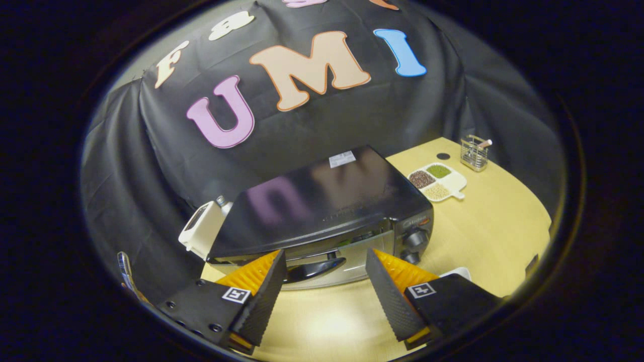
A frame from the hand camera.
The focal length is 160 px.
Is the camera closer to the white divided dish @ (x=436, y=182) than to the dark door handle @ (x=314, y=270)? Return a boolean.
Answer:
False
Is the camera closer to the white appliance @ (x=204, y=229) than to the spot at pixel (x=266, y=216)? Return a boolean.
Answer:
False
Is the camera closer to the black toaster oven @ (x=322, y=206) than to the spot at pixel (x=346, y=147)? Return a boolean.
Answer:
True
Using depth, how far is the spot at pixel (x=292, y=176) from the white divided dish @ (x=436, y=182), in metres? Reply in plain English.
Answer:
A straight line from the spot at pixel (x=292, y=176) to the white divided dish @ (x=436, y=182) would be 0.393 metres long.
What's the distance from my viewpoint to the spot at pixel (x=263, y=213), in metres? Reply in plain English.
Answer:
In camera coordinates, the spot at pixel (x=263, y=213) has a depth of 0.245 metres.
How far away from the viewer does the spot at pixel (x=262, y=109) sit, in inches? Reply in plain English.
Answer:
In this image, the depth of the spot at pixel (x=262, y=109) is roughly 19.5 inches.
